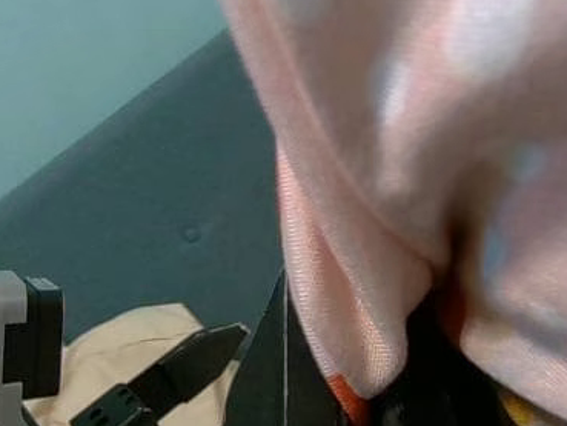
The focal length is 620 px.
The estimated depth of the point at <558, 232> from the camera is 0.06 meters.
The point at <549, 372> sits 0.07 meters from the camera.
In the real scene, the point at <305, 405> and the point at <57, 168> are separated by 0.89 meters, point to point.
Of the point at <57, 168> and the point at <401, 168>, nearest the camera position is the point at <401, 168>.
The image puts the point at <346, 334> at a depth of 0.07 meters.
The distance from the point at <549, 372> to the point at <346, 334> is 0.02 meters.
The image puts the point at <305, 405> at a depth of 0.07 meters.
